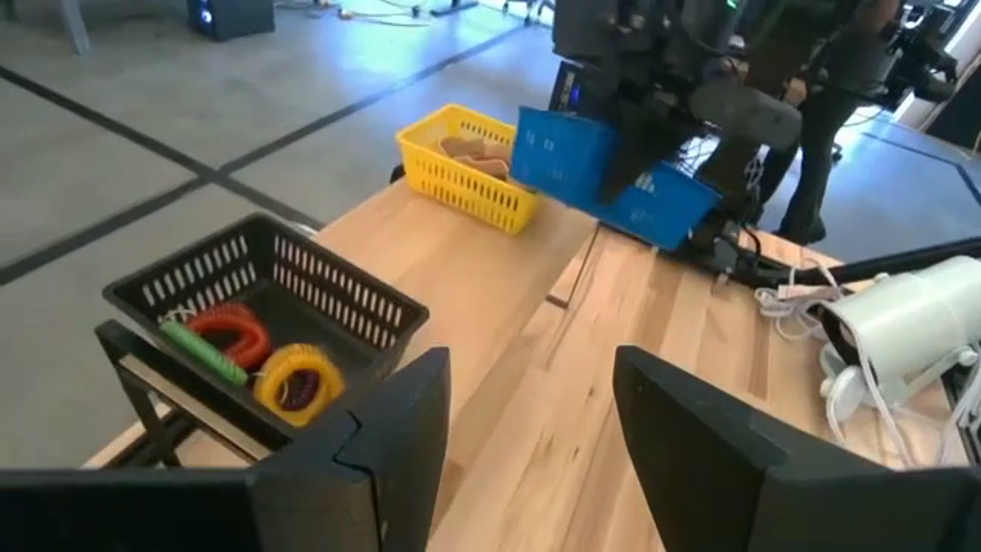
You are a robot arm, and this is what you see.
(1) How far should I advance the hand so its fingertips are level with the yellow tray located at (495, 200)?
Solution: 36.0cm more.
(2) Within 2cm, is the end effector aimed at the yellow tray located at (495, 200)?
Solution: Nope
